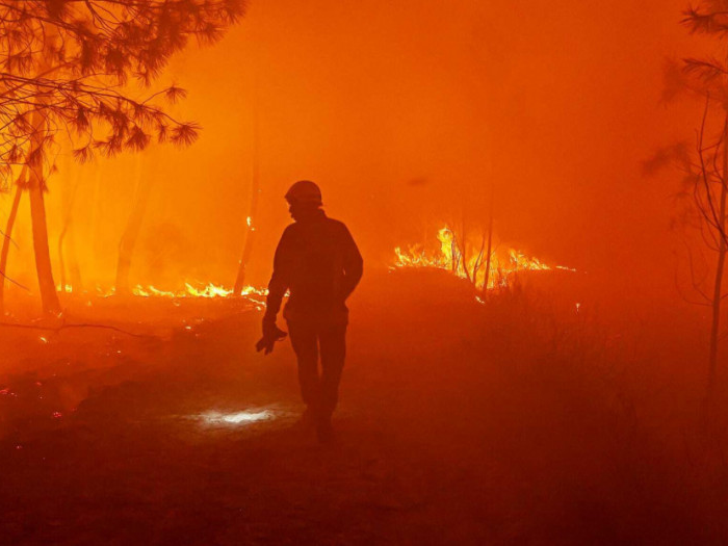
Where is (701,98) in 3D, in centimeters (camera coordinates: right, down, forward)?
(608, -316, 1301)

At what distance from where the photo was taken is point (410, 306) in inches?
661

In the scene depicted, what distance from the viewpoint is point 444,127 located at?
142ft

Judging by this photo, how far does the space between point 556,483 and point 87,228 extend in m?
29.8

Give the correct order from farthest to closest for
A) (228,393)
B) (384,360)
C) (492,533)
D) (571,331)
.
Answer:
(571,331) → (384,360) → (228,393) → (492,533)

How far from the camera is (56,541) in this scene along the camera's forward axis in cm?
398

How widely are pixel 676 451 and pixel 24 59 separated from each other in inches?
337

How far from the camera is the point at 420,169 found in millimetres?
41815

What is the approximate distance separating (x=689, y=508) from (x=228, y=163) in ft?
124

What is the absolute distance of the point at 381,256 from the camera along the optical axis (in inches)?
1423

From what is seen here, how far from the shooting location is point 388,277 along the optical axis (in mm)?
23924

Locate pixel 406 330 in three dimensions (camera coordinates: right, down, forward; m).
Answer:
(0.80, 1.09, 13.43)

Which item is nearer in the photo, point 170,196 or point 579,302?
point 579,302

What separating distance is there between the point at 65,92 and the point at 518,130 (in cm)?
1823

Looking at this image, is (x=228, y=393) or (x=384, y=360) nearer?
(x=228, y=393)

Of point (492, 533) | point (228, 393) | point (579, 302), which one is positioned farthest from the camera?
point (579, 302)

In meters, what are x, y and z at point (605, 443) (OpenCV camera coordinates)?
(2.22, 1.57, 6.58)

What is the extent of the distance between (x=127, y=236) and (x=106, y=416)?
1416 centimetres

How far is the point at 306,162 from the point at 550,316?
27.5m

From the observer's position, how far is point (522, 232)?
144 feet

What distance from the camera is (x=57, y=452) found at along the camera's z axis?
575 centimetres

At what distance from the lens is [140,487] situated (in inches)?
197

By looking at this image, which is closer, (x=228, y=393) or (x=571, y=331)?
(x=228, y=393)
